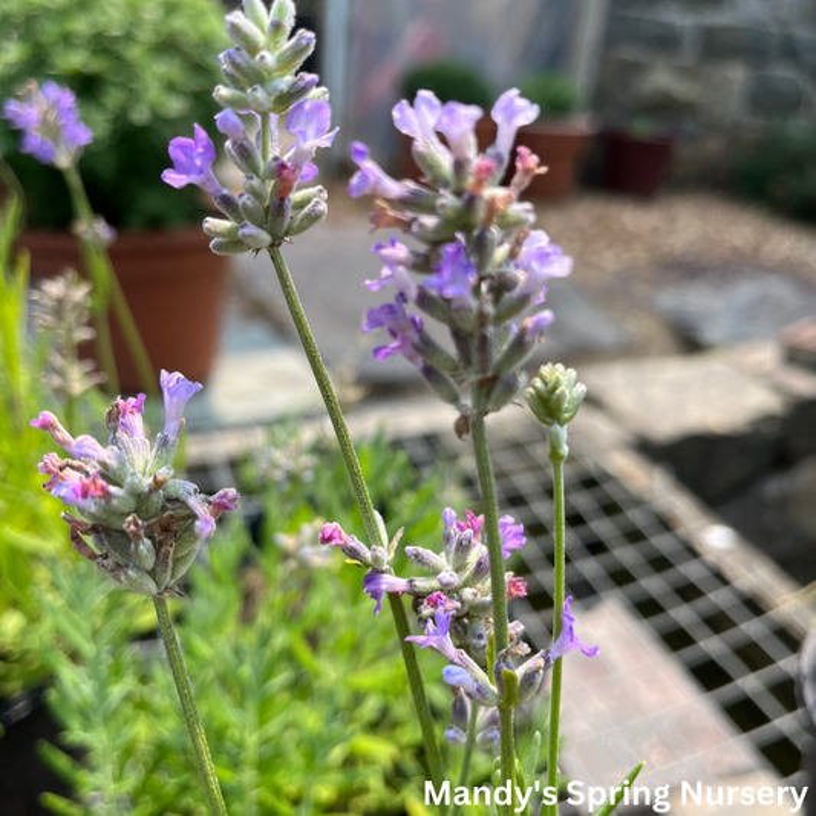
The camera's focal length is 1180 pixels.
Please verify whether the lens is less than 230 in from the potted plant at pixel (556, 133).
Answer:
yes
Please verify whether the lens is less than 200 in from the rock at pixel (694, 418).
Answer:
yes
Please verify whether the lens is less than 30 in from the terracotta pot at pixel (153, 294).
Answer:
no
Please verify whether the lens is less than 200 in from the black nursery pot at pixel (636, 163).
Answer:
yes
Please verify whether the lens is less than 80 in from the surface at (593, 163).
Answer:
no
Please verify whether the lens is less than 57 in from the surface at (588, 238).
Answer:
no
